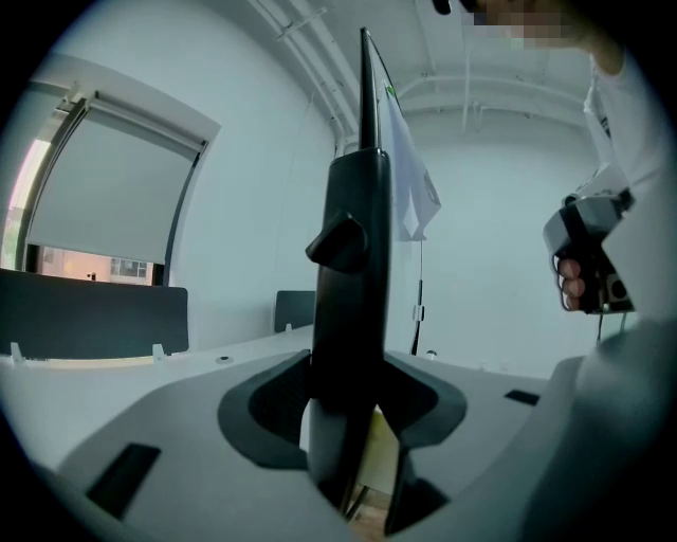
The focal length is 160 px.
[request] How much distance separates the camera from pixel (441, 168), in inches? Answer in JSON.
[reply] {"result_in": 52.0}
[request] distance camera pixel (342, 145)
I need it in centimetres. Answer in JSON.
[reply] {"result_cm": 148.1}
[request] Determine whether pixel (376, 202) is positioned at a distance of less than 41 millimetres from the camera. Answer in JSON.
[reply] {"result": false}
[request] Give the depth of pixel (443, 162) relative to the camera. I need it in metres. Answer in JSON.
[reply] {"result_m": 1.308}
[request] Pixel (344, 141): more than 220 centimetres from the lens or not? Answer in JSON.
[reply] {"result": false}
